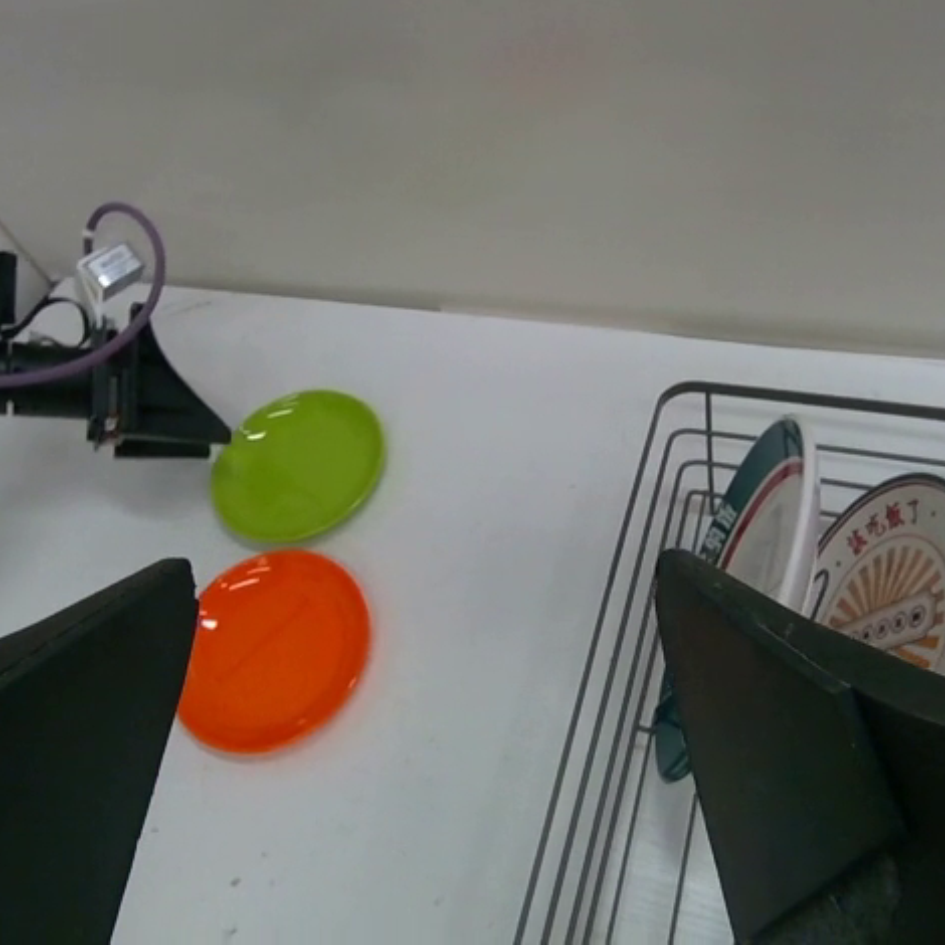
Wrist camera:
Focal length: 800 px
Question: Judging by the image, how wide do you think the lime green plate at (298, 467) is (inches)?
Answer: My estimate is 5.9 inches.

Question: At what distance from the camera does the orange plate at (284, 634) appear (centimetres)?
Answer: Roughly 56.8 centimetres from the viewpoint.

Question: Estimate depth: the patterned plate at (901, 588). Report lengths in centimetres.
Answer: It's 39.5 centimetres away.

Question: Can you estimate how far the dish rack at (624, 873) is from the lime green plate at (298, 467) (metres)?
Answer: Roughly 0.386 metres in a straight line.

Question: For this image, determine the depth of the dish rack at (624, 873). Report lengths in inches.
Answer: 17.4 inches from the camera.

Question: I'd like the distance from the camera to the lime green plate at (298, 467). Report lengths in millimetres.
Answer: The lime green plate at (298, 467) sits about 659 millimetres away.

